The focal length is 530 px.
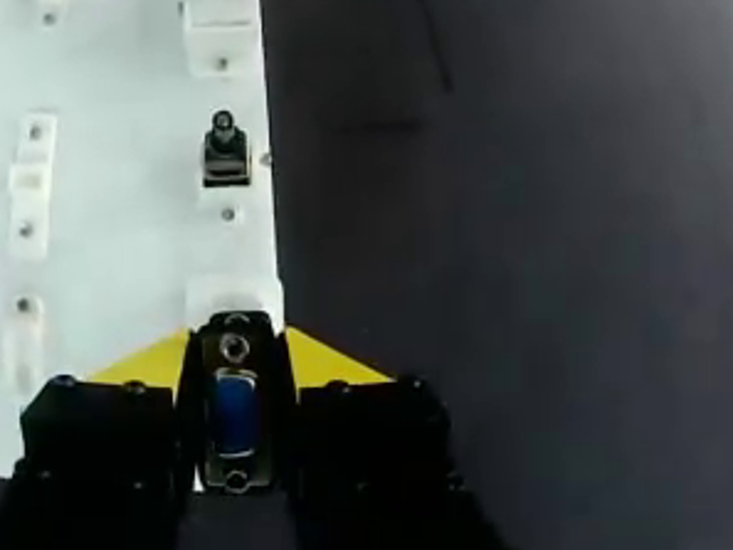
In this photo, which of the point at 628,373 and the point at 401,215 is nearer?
the point at 401,215

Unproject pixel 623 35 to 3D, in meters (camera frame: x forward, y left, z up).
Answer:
(0.261, -0.160, 0.128)

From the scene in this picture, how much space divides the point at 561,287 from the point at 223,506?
0.548 ft

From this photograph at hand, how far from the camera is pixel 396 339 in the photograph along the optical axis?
207 mm

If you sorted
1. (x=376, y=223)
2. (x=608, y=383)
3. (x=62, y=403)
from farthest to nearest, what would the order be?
1. (x=608, y=383)
2. (x=376, y=223)
3. (x=62, y=403)

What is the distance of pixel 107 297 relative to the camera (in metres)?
0.175

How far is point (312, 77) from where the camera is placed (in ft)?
0.688

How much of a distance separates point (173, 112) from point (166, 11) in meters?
0.049

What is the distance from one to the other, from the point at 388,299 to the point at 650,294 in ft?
0.465

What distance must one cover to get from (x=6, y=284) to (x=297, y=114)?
137 millimetres

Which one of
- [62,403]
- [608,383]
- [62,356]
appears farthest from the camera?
[608,383]

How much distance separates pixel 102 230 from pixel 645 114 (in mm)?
278

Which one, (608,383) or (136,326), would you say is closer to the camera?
(136,326)

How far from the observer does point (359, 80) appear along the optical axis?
21.5 centimetres

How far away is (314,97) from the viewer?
8.23 inches

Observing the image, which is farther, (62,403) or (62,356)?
(62,356)

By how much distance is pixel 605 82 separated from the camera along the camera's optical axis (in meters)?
0.251

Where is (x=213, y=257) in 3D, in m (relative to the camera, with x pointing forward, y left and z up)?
(0.186, 0.055, 0.006)

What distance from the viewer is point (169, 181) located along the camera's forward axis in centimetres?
18.4

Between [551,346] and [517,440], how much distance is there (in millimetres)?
43

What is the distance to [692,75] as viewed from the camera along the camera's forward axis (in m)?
0.273

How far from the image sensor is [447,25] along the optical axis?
9.06 inches

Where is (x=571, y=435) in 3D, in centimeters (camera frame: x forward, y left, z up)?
(22.3, -9.6, -7.8)
